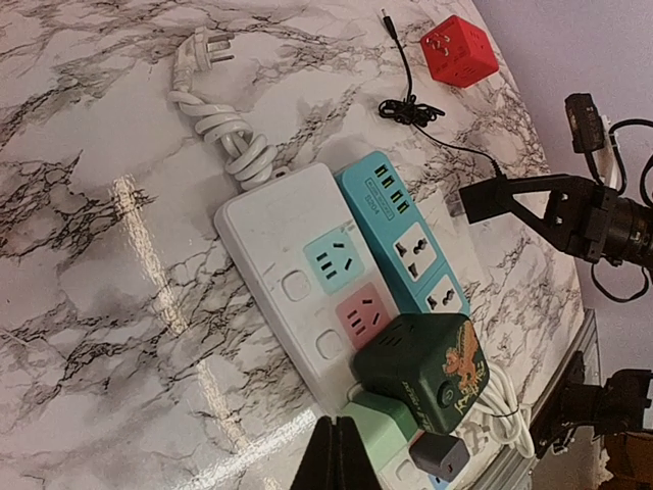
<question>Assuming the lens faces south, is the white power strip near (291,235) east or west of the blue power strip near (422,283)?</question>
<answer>east</answer>
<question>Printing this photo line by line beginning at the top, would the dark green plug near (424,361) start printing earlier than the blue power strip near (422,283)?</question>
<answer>no</answer>
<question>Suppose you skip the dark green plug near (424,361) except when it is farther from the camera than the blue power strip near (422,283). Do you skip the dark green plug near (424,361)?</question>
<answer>yes</answer>
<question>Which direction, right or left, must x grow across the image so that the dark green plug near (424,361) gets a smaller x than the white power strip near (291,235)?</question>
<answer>left</answer>
